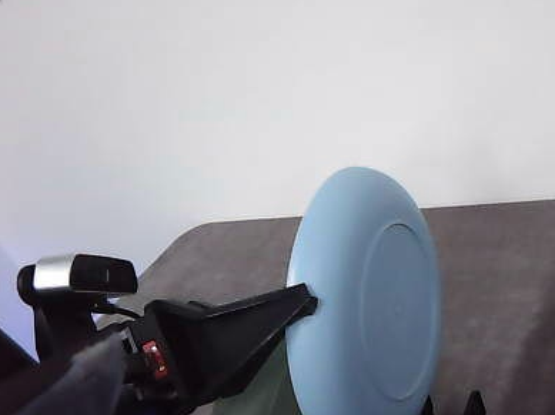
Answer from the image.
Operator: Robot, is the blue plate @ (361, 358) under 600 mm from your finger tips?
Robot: Yes.
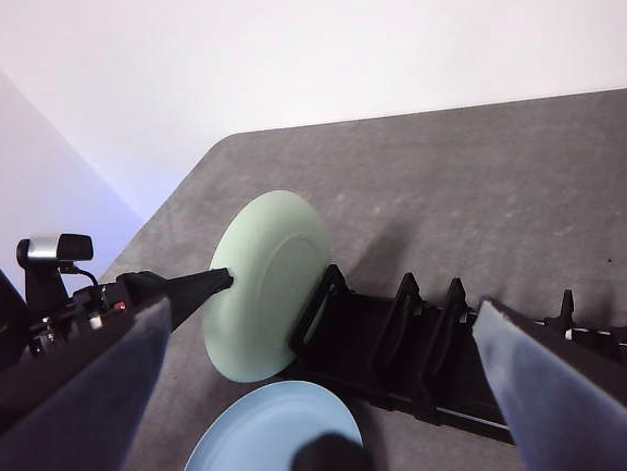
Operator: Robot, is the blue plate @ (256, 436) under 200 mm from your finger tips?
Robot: No.
